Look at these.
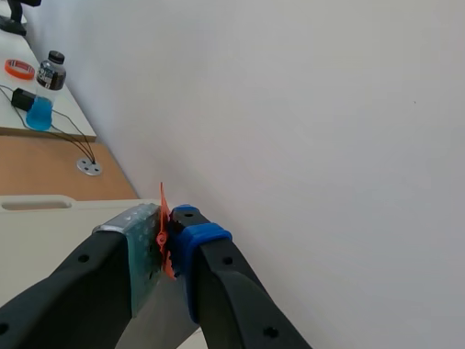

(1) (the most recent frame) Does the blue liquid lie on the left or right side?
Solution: Left.
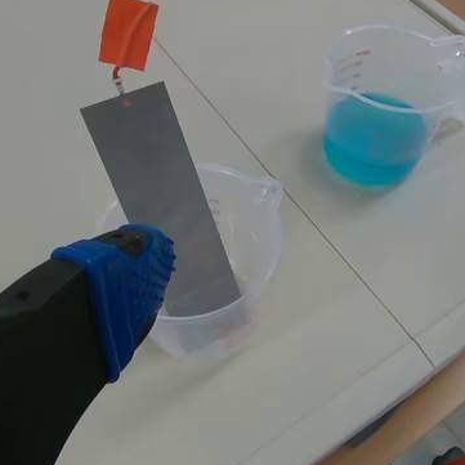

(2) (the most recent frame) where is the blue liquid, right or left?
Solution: Right.
